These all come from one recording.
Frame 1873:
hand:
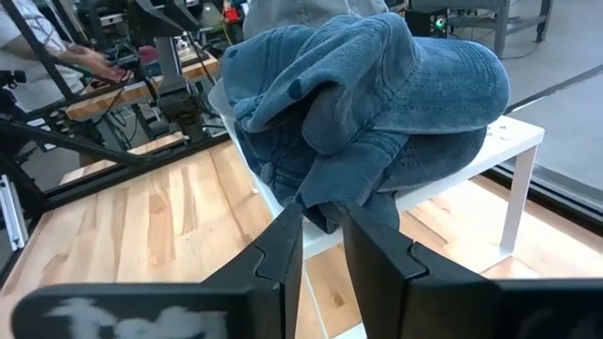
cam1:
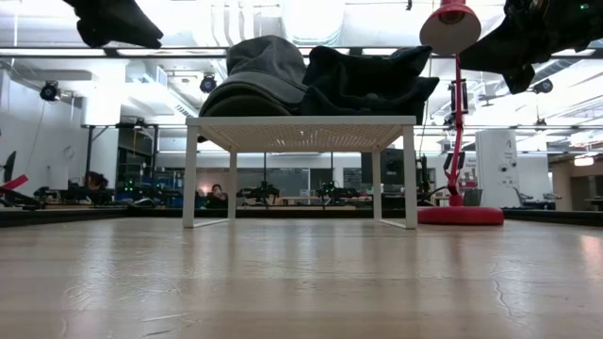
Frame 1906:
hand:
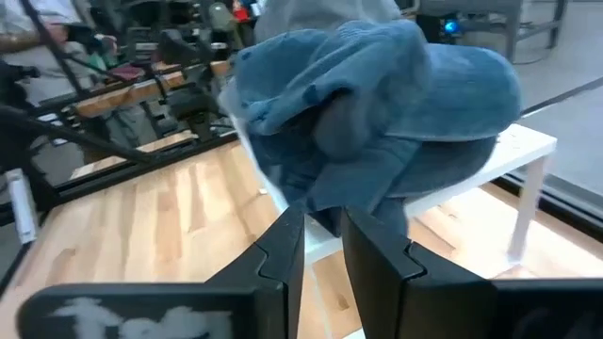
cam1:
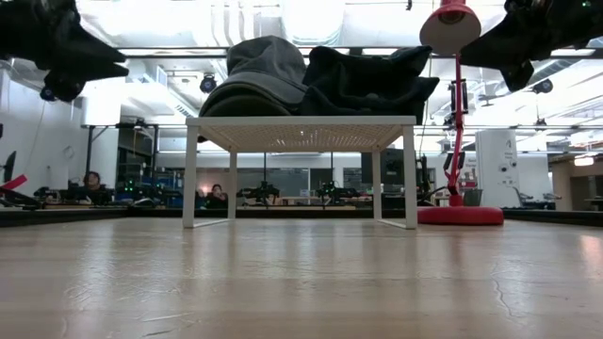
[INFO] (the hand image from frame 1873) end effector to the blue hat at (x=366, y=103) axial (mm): 69
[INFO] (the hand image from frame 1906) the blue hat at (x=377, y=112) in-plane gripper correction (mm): right: 30; up: 27
